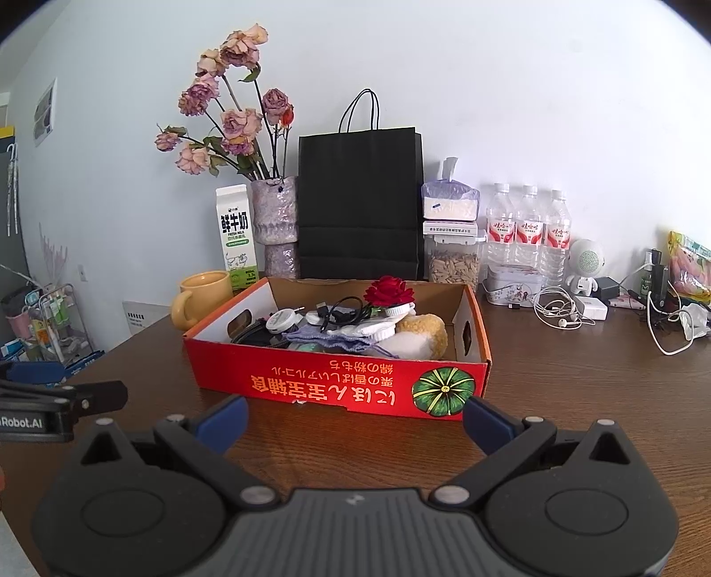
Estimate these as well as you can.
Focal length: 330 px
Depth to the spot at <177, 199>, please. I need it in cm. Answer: 88.3 cm
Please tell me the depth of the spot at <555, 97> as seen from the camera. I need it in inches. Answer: 19.0 in
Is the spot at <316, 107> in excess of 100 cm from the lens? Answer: No
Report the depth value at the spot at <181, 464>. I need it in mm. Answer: 65 mm
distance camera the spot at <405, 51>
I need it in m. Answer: 0.540 m
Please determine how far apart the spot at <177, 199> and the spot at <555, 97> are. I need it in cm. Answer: 106.9 cm
